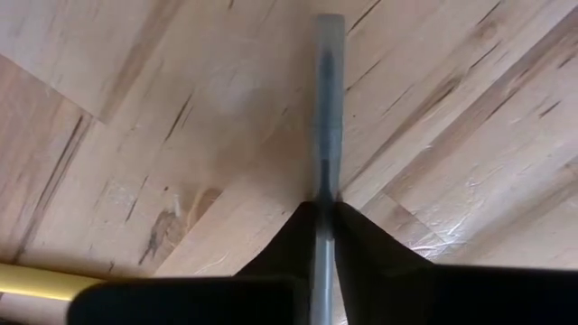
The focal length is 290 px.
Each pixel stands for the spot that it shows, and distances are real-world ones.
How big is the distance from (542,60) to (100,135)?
14.5 centimetres

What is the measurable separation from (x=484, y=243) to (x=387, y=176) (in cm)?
5.2

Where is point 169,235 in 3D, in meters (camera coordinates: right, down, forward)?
(-0.048, 0.028, 0.113)

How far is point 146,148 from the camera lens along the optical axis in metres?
0.10

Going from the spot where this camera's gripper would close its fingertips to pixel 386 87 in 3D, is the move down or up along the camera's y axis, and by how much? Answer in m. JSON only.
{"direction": "up", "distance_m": 0.043}

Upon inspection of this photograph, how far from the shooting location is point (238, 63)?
0.294ft

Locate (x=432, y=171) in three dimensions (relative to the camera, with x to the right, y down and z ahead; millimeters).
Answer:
(49, 3, 104)

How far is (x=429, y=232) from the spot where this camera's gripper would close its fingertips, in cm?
4.4

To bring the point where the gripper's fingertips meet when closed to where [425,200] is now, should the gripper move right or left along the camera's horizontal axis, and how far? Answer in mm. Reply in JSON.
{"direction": "right", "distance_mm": 39}

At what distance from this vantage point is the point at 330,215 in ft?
0.35

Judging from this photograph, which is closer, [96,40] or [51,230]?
[96,40]

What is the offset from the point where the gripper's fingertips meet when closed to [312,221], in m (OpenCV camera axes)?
(-0.005, -0.001, -0.024)

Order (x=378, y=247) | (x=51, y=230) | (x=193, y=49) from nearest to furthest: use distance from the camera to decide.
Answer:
1. (x=378, y=247)
2. (x=193, y=49)
3. (x=51, y=230)

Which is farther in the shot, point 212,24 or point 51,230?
point 51,230

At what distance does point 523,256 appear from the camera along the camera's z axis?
11.9 centimetres

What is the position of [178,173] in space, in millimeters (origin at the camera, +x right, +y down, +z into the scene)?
(-41, 4, 103)

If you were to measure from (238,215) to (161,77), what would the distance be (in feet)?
0.18

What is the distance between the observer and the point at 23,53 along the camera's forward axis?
0.289 feet

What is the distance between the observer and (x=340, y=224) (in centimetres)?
8.9

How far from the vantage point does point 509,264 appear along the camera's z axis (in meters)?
0.12

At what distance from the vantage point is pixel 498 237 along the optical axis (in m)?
0.12

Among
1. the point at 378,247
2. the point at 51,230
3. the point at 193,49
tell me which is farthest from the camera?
the point at 51,230

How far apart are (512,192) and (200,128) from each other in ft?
0.38

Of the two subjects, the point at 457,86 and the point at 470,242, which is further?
the point at 470,242

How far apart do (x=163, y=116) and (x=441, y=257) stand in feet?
0.39

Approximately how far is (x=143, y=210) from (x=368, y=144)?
0.282ft

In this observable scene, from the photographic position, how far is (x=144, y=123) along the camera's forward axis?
0.10 meters
